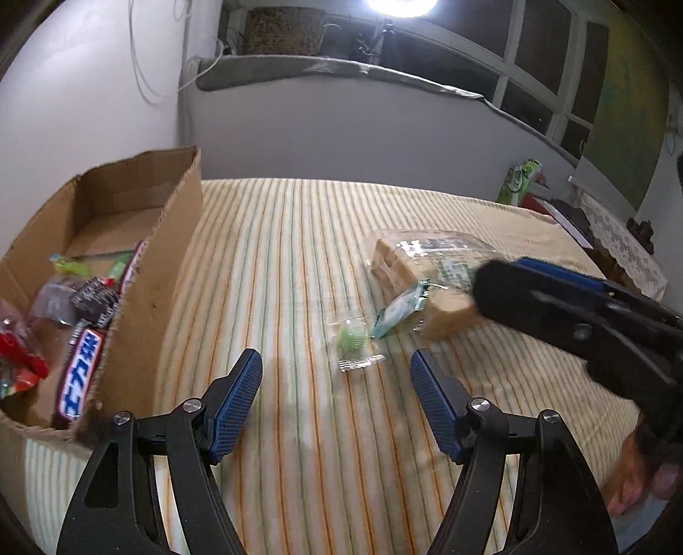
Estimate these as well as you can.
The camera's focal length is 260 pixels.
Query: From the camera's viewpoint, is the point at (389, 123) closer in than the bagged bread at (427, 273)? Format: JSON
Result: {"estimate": false}
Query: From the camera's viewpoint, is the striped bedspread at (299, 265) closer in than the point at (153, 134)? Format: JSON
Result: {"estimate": true}
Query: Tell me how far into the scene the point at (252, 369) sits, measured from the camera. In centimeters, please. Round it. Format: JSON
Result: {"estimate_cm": 11}
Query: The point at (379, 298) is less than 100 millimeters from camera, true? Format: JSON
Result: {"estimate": false}
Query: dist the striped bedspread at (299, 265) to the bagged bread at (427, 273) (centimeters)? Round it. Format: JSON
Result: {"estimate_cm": 9}
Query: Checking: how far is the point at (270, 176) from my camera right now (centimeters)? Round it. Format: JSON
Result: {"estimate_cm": 68}
